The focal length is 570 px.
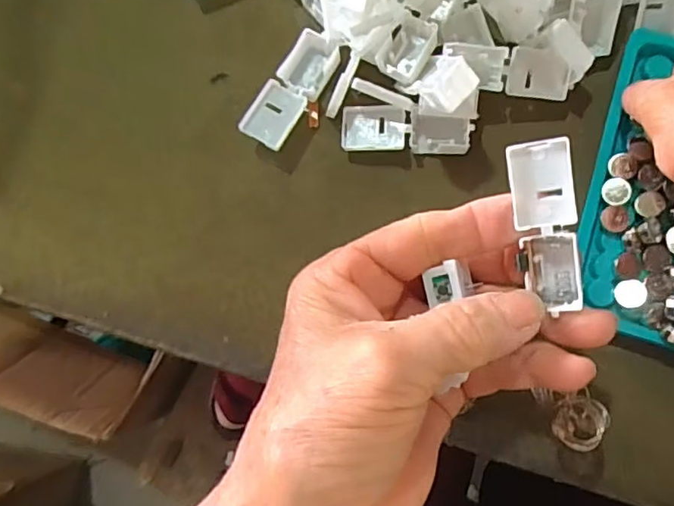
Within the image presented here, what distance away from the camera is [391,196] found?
255 mm

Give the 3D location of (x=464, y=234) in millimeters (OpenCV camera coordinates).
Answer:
(43, -6, 189)

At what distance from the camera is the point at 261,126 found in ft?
0.819

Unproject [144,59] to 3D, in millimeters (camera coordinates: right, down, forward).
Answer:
(-87, -88, 271)

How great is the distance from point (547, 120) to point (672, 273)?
0.086 m

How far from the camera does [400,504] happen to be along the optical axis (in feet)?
0.567

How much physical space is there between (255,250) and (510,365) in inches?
4.75

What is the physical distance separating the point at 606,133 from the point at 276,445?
0.187 meters

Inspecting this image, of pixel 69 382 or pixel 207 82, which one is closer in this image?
pixel 207 82

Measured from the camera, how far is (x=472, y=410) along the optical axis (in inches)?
9.30

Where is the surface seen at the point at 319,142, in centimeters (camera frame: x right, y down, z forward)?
(-0.8, -5.0, 26.0)

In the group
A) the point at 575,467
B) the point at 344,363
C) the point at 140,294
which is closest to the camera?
the point at 344,363

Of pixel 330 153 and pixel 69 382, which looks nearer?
pixel 330 153

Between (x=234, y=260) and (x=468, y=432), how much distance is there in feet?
0.412

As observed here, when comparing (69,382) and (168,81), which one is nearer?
(168,81)

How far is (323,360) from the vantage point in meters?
0.167

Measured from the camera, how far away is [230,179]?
0.260m

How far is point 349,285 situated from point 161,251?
0.110m

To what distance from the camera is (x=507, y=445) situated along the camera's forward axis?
0.768 ft

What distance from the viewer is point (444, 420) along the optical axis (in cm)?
20.2

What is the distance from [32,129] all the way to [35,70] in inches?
1.11

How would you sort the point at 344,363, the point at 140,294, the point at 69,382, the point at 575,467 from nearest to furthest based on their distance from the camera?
the point at 344,363
the point at 575,467
the point at 140,294
the point at 69,382

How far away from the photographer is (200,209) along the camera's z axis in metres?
0.259
